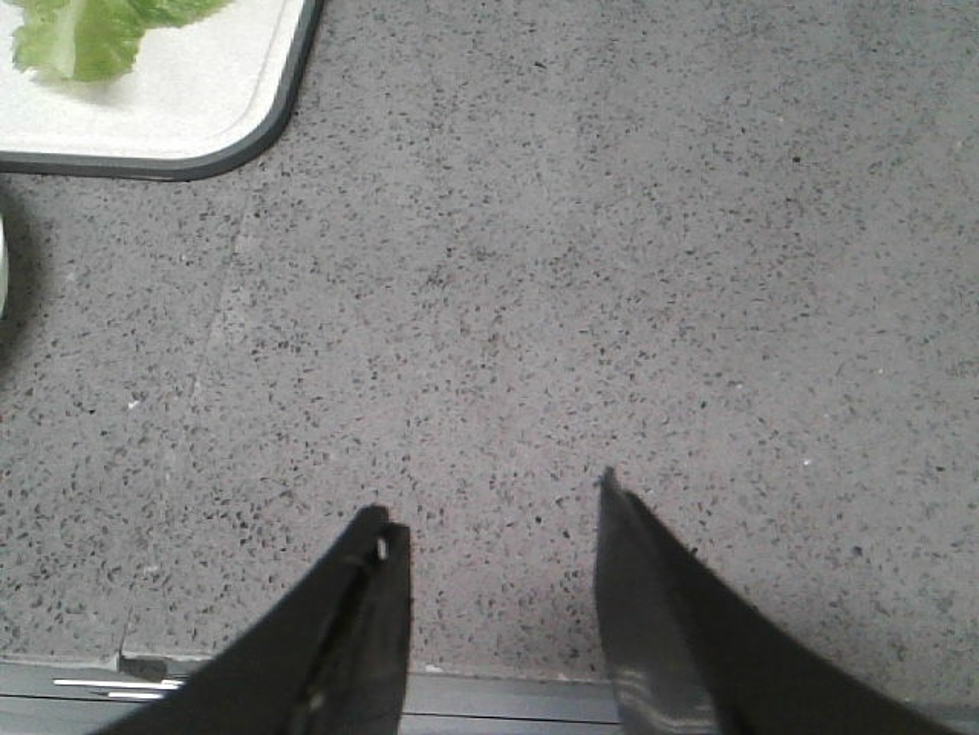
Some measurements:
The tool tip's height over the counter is 5.1 inches.
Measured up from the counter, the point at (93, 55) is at 0.7 inches.
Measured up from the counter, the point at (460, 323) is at 0.0 inches.
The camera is 9.7 inches above the counter.
